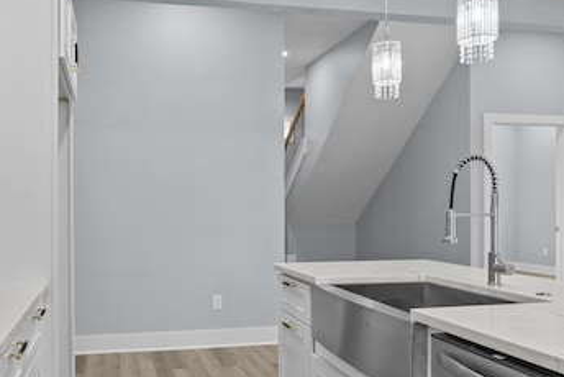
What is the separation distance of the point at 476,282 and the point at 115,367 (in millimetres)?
2834

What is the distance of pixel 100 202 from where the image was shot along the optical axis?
4510 millimetres

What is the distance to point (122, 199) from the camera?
180 inches

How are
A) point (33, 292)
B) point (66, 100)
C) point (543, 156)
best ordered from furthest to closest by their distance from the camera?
point (543, 156), point (66, 100), point (33, 292)

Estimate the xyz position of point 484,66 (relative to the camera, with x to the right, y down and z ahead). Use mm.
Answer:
(2070, -1258, 6179)

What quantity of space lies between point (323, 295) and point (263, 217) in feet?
8.90

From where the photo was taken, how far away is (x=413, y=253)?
265 inches

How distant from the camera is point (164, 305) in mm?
4661

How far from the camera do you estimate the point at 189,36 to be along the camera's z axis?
4.83 metres

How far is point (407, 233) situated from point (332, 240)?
59.9 inches

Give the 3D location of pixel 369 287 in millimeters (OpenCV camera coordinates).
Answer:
(376, 440, 2478)

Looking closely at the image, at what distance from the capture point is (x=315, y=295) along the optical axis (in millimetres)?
2424

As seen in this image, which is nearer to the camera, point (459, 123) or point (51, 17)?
point (51, 17)

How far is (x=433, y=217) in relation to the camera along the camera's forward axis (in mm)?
6436

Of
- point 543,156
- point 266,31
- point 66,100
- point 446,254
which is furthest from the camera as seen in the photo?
point 543,156

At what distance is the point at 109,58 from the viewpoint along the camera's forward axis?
459 cm

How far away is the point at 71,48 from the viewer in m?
2.68

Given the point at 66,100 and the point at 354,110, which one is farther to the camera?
the point at 354,110

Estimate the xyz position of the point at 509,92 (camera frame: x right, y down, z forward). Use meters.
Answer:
(2.34, -0.99, 6.24)

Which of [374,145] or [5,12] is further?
[374,145]

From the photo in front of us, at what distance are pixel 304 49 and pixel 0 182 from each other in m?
5.68

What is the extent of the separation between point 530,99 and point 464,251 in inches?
72.9

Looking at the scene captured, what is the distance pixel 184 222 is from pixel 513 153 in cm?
664
